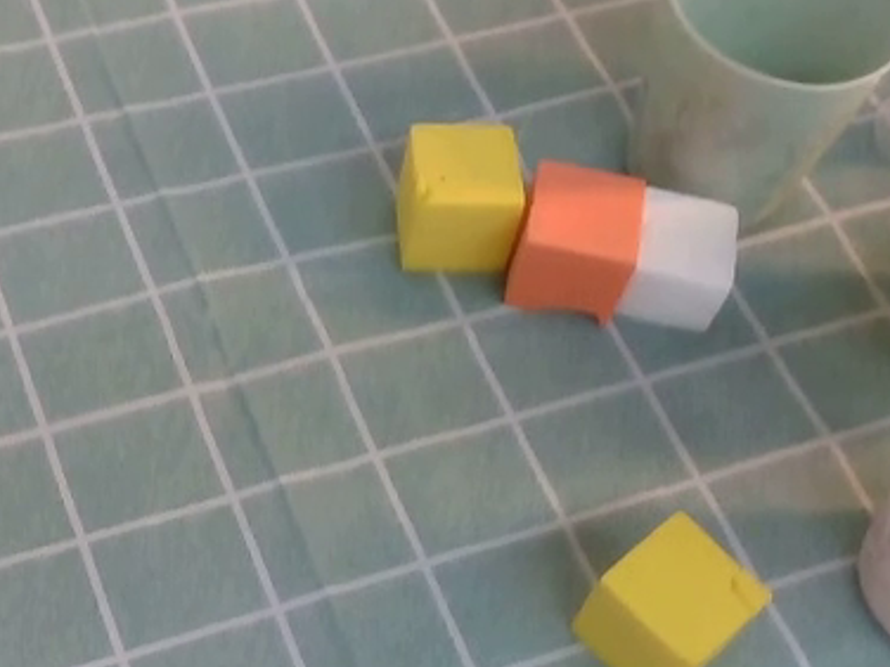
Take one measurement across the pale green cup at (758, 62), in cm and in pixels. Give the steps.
Actual size: about 7.0 cm
Edge pixels: (653, 17), (859, 107)
Apparent size = sqrt((859 - 653)^2 + (107 - 17)^2) = 225 px
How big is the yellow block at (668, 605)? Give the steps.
Actual size: about 4.7 cm
Edge pixels: (608, 666), (723, 551)
Apparent size = sqrt((723 - 608)^2 + (666 - 551)^2) = 163 px
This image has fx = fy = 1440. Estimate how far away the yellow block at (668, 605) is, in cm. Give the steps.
Depth = focal length * actual size / apparent size = 1440 * 4.7 / 163 = 41.5 cm
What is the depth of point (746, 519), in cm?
45.3
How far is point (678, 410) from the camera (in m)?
0.47
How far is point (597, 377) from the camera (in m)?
0.47
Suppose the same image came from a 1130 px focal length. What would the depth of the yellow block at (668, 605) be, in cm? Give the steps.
Depth = focal length * actual size / apparent size = 1130 * 4.7 / 163 = 32.6 cm
